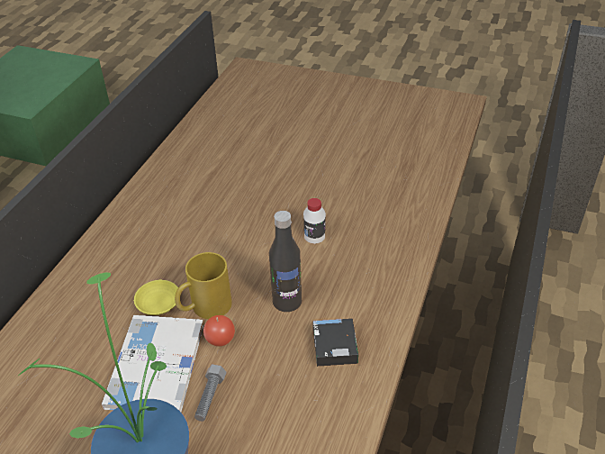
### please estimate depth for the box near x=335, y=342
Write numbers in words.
one hundred twenty-nine centimetres

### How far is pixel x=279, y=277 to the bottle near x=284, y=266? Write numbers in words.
four centimetres

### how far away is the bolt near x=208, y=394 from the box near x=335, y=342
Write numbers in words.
twenty-five centimetres

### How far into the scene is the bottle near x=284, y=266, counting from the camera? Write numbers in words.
one hundred twenty-nine centimetres

